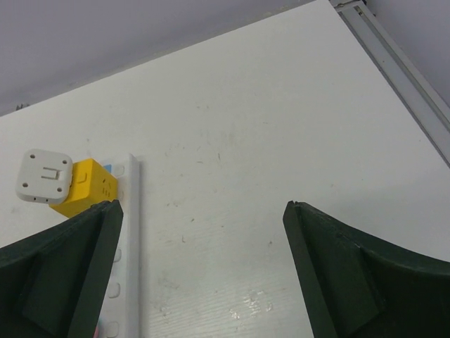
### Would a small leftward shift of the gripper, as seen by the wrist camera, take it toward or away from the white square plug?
Toward.

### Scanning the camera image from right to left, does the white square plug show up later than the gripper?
Yes.

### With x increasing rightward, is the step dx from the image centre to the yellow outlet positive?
No.

